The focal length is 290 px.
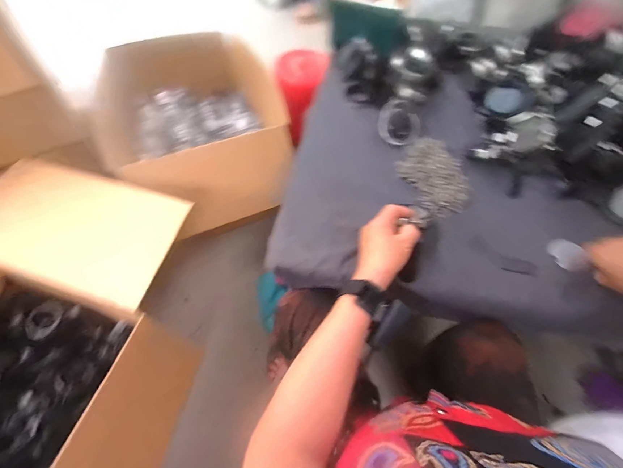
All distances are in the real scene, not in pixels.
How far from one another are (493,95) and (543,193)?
0.729 ft

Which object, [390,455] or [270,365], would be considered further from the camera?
[270,365]

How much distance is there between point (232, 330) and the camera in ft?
2.793

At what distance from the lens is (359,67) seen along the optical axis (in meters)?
0.696

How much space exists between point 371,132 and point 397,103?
106mm

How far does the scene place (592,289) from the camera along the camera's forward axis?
0.416m

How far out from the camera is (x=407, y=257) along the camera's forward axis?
387mm

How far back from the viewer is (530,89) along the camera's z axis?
0.532m

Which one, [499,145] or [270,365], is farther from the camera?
[270,365]

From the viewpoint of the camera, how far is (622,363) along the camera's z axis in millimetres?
711

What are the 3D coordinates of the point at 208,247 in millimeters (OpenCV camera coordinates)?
(-313, 42, 877)

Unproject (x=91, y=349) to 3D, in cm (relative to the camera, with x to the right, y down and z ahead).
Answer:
(-53.0, 27.7, 69.4)

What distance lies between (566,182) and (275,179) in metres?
0.676

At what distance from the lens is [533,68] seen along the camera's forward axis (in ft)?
1.786

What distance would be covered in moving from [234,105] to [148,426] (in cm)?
111.4

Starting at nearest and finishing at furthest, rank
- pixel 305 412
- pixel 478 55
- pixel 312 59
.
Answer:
pixel 305 412
pixel 478 55
pixel 312 59

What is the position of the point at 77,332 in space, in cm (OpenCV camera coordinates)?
(-55.5, 23.3, 68.1)

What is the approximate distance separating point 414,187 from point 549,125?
232mm

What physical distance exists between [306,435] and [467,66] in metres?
0.811

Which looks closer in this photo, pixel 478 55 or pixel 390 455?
pixel 390 455

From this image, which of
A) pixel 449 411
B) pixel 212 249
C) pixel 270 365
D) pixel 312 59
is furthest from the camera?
pixel 312 59

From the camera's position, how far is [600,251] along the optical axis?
414mm

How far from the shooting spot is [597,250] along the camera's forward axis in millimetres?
417
